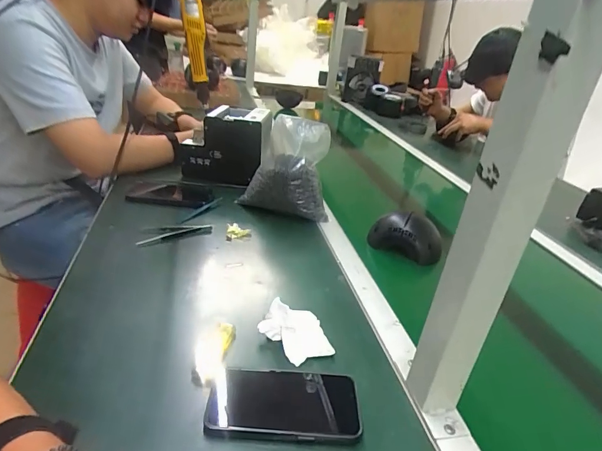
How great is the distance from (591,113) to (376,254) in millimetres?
1159

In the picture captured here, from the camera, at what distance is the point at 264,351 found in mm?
463

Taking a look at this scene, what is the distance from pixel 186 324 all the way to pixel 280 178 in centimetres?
33.2

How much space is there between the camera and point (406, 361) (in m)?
0.46

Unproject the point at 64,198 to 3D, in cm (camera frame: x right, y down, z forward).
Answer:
(-59.0, -6.8, 98.7)

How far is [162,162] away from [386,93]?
125.5 cm

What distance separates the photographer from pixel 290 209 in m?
0.76

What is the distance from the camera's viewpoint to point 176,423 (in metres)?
0.36

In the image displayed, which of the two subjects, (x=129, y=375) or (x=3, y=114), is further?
(x=3, y=114)

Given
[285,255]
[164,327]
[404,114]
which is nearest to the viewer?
[164,327]

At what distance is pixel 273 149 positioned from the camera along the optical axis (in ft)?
2.61

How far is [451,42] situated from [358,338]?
1197 mm

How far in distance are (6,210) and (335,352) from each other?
36.13 inches

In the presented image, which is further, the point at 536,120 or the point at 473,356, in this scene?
the point at 473,356

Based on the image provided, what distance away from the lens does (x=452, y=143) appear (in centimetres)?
146.1

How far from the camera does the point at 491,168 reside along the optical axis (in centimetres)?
30.5

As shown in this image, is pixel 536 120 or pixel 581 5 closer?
pixel 581 5

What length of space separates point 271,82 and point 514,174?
2.44 meters

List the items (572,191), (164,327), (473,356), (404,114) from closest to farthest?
1. (473,356)
2. (164,327)
3. (572,191)
4. (404,114)

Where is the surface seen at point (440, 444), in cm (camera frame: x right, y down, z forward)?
(13.3, 20.9, 37.8)

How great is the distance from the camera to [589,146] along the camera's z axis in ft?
4.77

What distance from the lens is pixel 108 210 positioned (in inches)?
28.29

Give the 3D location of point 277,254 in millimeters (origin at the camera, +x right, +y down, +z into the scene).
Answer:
(-40, 48, 660)
